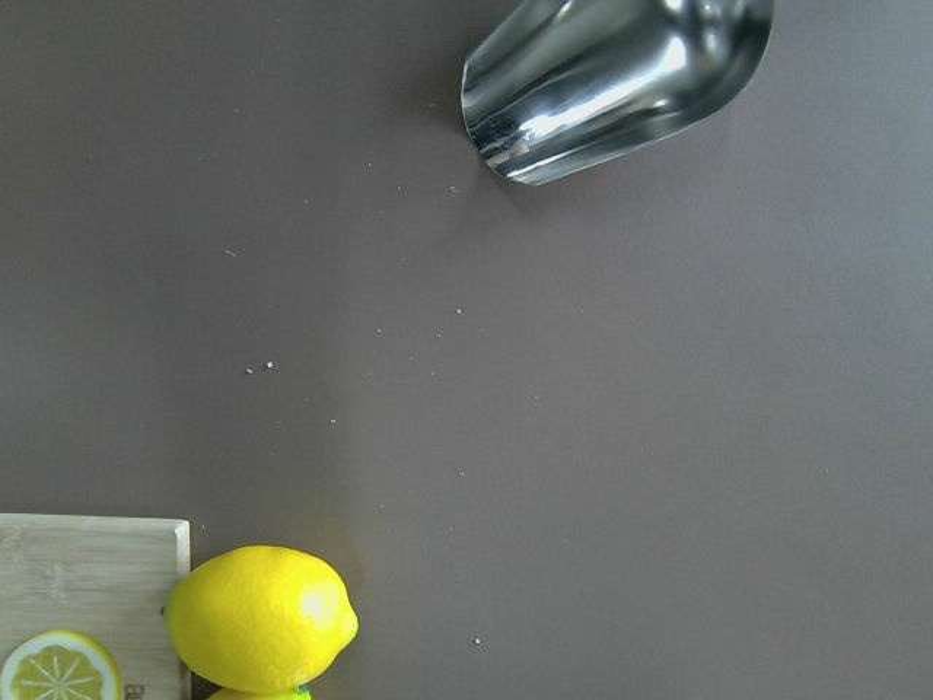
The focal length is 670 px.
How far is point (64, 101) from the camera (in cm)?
34.0
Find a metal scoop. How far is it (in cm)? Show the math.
Pixel: (614, 79)
Endpoints: (461, 92), (739, 92)
Size in pixels = 739 - 461 = 278 px
True size ≈ 13.2 cm
Distance = focal length × true size / size in pixels = 670 × 13.2 / 278 = 31.8 cm
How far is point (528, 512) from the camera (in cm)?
36.8
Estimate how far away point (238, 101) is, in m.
0.343
